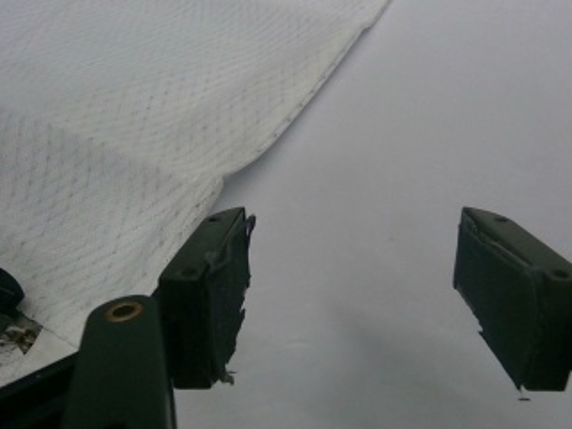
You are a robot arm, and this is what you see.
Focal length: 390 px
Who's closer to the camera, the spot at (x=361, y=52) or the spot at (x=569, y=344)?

The nearer one is the spot at (x=569, y=344).

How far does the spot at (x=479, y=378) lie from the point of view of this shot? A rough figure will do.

About 13cm from the camera.

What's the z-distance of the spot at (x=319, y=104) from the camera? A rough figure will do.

Depth: 21cm.

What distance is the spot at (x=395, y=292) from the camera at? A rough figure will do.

It's roughly 15cm from the lens.

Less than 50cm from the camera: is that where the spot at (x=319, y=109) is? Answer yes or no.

Yes.

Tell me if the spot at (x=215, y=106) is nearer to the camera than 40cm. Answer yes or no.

Yes.

